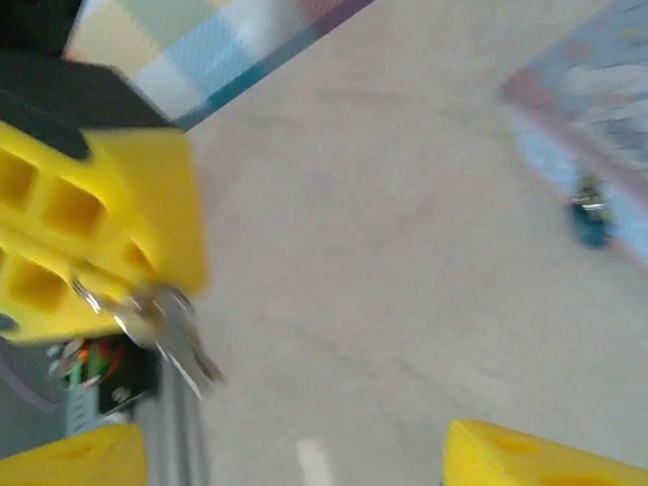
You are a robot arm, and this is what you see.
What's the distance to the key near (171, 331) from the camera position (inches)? Approx. 4.0 inches
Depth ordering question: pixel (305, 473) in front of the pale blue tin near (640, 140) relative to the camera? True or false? False
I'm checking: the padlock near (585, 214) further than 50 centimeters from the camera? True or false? False
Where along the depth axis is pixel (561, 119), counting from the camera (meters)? Approx. 0.309 meters
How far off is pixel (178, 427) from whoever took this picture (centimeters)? Approx. 41.6 centimeters
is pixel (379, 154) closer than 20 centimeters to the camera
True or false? False
